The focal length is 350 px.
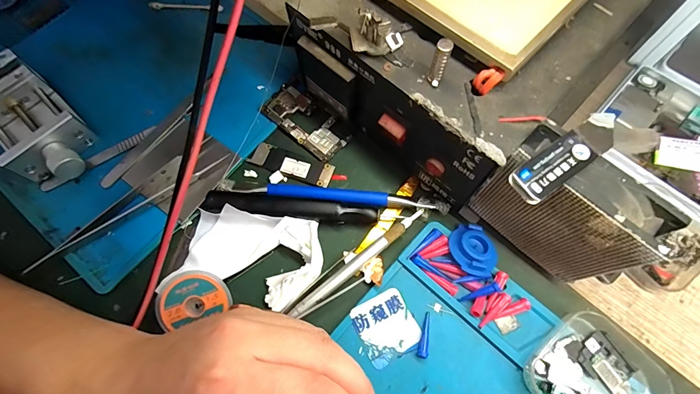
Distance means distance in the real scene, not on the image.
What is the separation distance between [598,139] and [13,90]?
1.287ft

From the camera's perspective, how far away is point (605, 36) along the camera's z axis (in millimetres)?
202

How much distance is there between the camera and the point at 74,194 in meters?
0.265

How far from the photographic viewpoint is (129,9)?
0.328 meters

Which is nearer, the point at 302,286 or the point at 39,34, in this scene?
the point at 302,286

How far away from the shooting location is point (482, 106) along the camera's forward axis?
0.187 m

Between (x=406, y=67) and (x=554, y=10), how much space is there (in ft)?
0.268

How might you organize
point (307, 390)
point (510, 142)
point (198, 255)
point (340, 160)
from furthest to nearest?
point (340, 160), point (198, 255), point (510, 142), point (307, 390)

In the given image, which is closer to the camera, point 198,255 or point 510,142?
point 510,142

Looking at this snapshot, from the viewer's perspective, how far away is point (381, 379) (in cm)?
21.5

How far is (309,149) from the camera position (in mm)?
274

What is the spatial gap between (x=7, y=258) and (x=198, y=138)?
19.5 centimetres

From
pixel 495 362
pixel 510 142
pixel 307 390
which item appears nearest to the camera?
pixel 307 390

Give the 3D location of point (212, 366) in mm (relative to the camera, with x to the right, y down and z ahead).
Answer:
(-60, 74, 152)

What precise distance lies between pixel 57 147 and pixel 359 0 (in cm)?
24.0

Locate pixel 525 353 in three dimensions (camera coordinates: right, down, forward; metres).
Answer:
(0.108, 0.096, 0.215)

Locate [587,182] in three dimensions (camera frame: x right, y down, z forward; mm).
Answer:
(114, -7, 167)

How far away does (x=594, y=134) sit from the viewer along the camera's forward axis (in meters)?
0.174

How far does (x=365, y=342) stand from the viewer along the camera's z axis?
0.222m

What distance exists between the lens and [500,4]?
0.611 feet

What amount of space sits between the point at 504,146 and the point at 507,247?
94 millimetres

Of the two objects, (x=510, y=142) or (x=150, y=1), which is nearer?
(x=510, y=142)

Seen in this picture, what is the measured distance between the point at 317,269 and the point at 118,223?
0.149 meters
